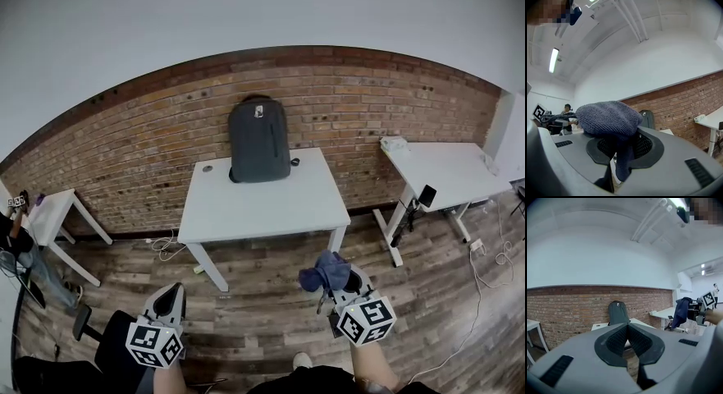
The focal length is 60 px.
Compute the depth of the backpack at pixel <648, 119> in camera coordinates. Answer in centimetres. Leave out the unit.
74.1

Compute the depth of point <673, 69> in camera coordinates. Answer in centimetres. Leave out the unit.
69.7

Are the camera and point <634, 89> separated by more than 200 cm? (Y/N)
N

Can you see whether point <645, 93> or point <603, 112> is farther from the camera?
point <645, 93>

Please report the distance between the lens and point <612, 88>. Answer in centimetres. Leave out the unit.
122.3

Length of the straight line joining the backpack at pixel <648, 119> and point <673, 69>, in centimetres? Leave out the unit.
88.9

Which has more distance from the camera: point <610, 83> or point <585, 61>?
point <585, 61>

